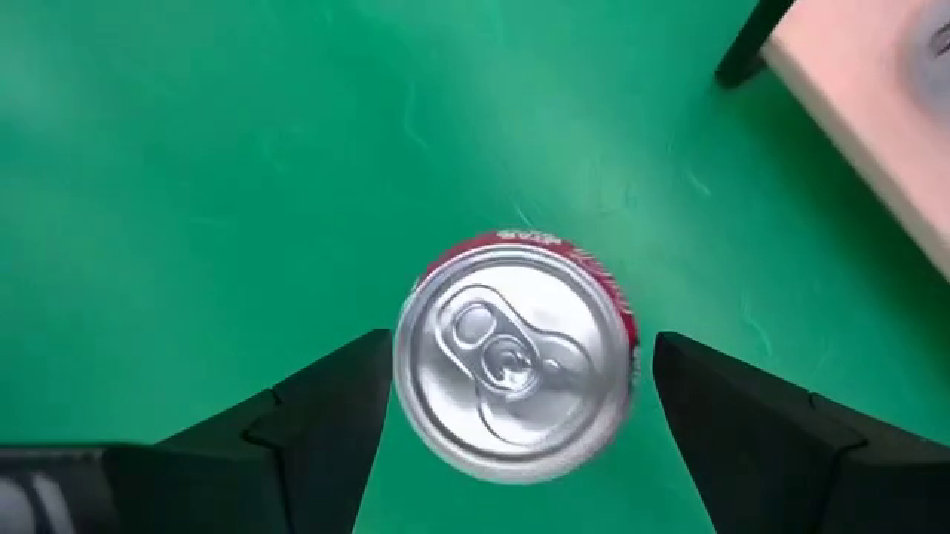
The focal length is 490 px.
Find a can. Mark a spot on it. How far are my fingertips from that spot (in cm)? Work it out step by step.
Where the fingertips would meet: pixel (525, 352), depth ~ 10.9 cm
Can: pixel (515, 355), depth ~ 9.1 cm
Forward = object depth - fingertip depth = 9.1 - 10.9 = -1.8 cm
Right of the fingertips ~ -0.4 cm
Down from the fingertips ~ -0.3 cm
Straight-line distance = sqrt(forward**2 + right**2 + down**2) = sqrt((-1.8)**2 + (-0.4)**2 + (-0.3)**2) = 1.9 cm
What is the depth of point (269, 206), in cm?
27.5
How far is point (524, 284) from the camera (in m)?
0.091
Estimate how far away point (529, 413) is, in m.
0.089
